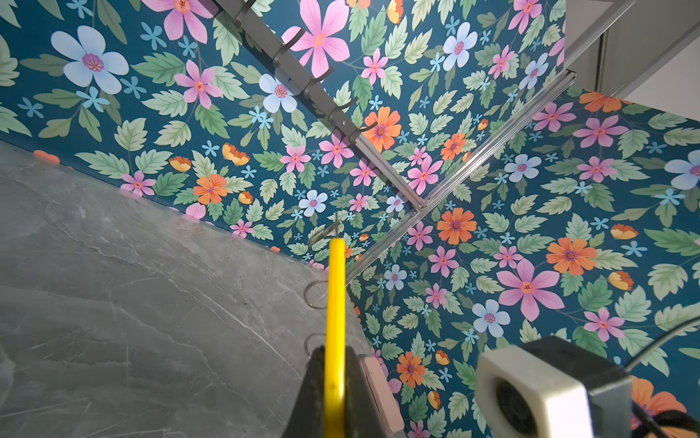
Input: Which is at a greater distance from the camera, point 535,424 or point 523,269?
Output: point 523,269
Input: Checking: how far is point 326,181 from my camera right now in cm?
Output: roughly 69.6 cm
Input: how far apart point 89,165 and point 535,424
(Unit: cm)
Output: roughly 69.1 cm
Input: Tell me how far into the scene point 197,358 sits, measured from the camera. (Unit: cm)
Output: roughly 39.0 cm
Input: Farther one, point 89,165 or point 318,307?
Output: point 318,307
